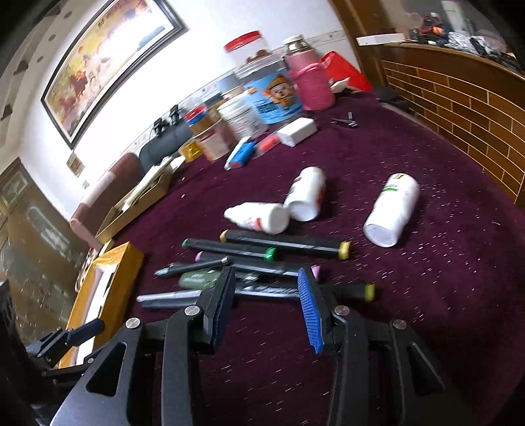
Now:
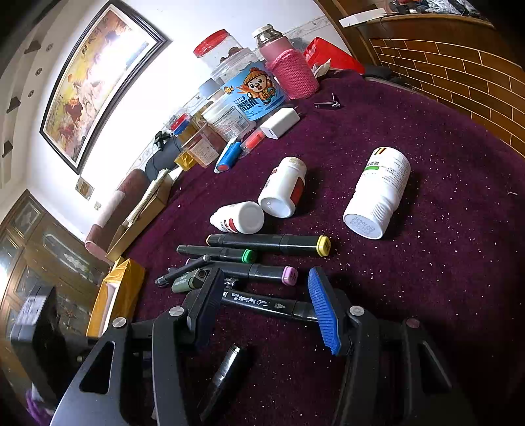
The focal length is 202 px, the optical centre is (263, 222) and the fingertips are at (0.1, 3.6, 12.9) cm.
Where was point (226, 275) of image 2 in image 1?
[247, 272]
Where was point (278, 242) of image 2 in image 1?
[303, 244]
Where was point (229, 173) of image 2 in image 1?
[242, 171]
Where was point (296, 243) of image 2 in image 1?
[320, 246]
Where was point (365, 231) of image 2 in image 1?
[380, 240]
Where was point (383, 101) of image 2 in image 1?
[398, 130]
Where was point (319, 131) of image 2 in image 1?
[336, 146]
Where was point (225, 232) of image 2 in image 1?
[245, 229]
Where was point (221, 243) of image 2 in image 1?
[241, 240]
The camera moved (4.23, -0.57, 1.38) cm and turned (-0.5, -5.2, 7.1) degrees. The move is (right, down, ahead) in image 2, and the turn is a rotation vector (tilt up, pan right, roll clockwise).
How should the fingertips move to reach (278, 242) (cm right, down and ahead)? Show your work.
Same point in image 1: (303, 244)
Lens distortion: small
With the camera's turn undone = (303, 244) rotated by (0.5, 5.2, -7.1) degrees = (325, 236)
Disparity in x = 325 - 278 = 47 px
Pixels from centre = 325 - 263 = 62 px
Depth = (focal length * move right - pixels from centre * move ahead) / disparity = (202 * 4.23 - 62 * 1.38) / 47 = (854.46 - 85.56) / 47 = 768.9 / 47 = 16.4 cm
Right of the camera = (x - centre x) * depth / focal length = (278 - 263) * 16.4 / 202 = 1.2 cm
Down from the camera = (y - centre y) * depth / focal length = (242 - 222) * 16.4 / 202 = 1.6 cm
Offset = (right, down, depth) - fingertips = (1.2, 1.6, 16.4) - (0.1, 3.6, 12.9) = (1.1, -2.0, 3.5) cm
Would closing now pinch that exact spot? no
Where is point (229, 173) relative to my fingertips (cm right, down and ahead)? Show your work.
Same point in image 1: (242, 171)
Lens distortion: small
With the camera's turn undone = (242, 171) rotated by (0.5, 5.2, -7.1) degrees = (254, 171)
Disparity in x = 254 - 229 = 25 px
Pixels from centre = 254 - 263 = -9 px
Depth = (focal length * move right - pixels from centre * move ahead) / disparity = (202 * 4.23 - (-9) * 1.38) / 25 = (854.46 - (-12.42)) / 25 = 866.88 / 25 = 34.7 cm
Right of the camera ≈ -6.0 cm
Down from the camera ≈ -8.6 cm
Offset = (right, down, depth) - fingertips = (-6.0, -8.6, 34.7) - (0.1, 3.6, 12.9) = (-6.1, -12.2, 21.8) cm
Would closing now pinch that exact spot? no
